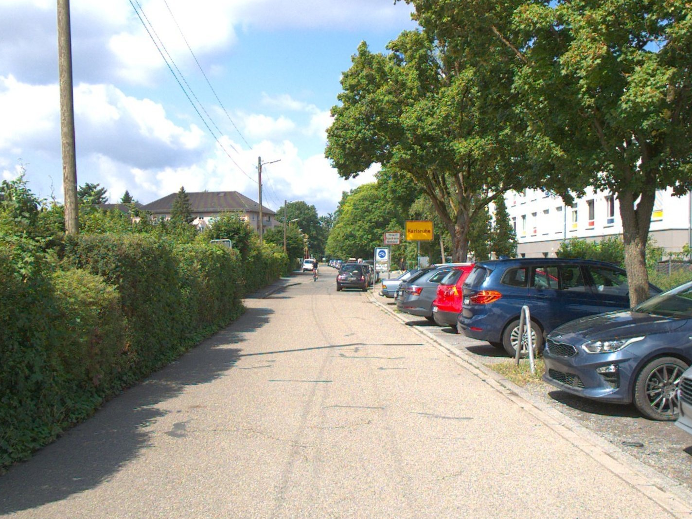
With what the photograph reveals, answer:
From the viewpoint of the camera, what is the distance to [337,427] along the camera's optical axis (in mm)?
7452

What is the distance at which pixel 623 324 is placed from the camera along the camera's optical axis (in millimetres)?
8451

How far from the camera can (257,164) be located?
155 ft

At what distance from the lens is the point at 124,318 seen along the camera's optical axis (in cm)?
919

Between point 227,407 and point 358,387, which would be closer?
point 227,407

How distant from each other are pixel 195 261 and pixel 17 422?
8859mm

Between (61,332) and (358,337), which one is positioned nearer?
(61,332)

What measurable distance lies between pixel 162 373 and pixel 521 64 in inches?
258

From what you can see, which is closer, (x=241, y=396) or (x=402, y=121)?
(x=241, y=396)

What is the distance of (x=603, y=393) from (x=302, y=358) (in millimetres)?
5842

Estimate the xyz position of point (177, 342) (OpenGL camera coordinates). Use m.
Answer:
(-2.83, -1.33, -13.12)

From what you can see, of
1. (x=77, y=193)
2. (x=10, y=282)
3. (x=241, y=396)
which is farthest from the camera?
(x=77, y=193)

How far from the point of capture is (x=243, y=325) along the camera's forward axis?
19.7m

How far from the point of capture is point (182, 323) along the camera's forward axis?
12766 millimetres

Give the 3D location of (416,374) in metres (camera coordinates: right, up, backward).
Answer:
(1.00, -1.55, -11.10)

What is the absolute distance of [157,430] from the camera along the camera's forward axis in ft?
23.6

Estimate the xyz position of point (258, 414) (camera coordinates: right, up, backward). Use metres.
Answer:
(-0.90, -1.52, -8.05)

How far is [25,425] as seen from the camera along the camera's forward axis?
6.26m

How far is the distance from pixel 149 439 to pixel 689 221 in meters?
38.8

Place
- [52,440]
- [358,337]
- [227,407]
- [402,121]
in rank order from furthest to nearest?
[402,121], [358,337], [227,407], [52,440]

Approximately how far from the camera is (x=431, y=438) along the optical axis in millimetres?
6964

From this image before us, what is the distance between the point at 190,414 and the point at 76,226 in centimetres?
388

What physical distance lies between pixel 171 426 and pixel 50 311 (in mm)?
1530
